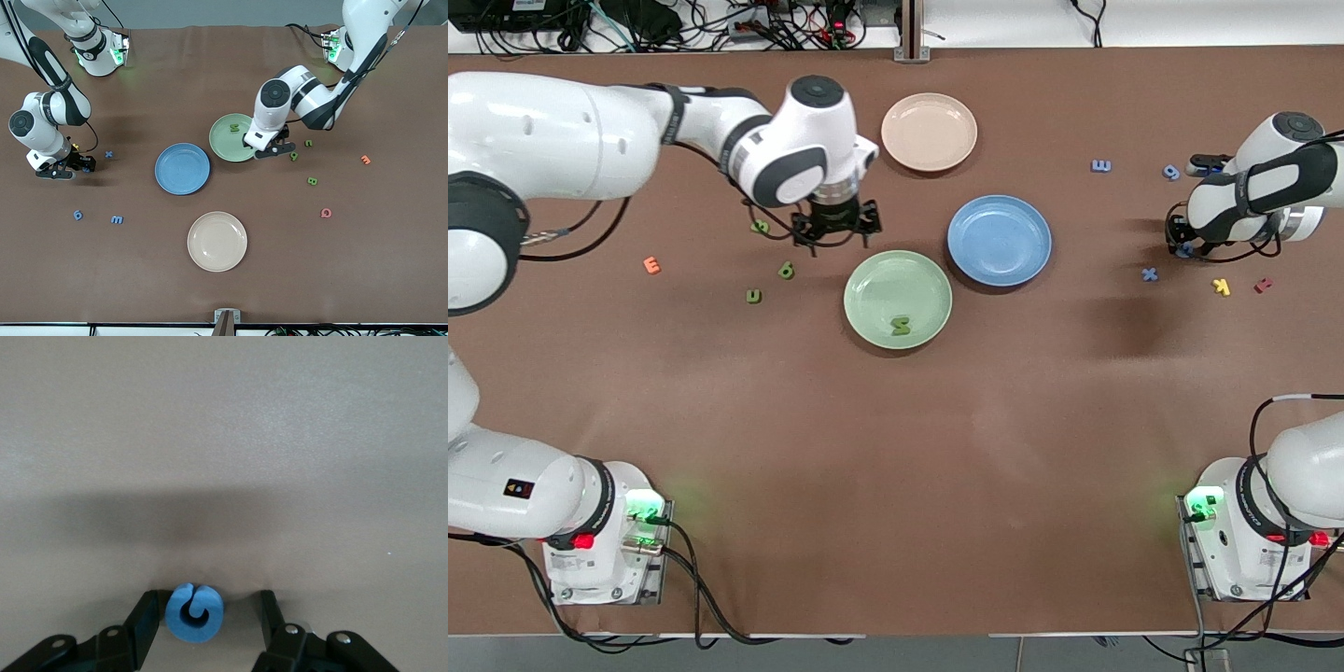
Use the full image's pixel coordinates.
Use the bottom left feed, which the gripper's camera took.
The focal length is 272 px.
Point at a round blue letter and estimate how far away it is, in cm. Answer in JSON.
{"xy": [194, 612], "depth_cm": 14.4}
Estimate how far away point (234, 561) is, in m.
0.147
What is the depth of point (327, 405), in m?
0.136
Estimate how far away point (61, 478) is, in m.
0.143
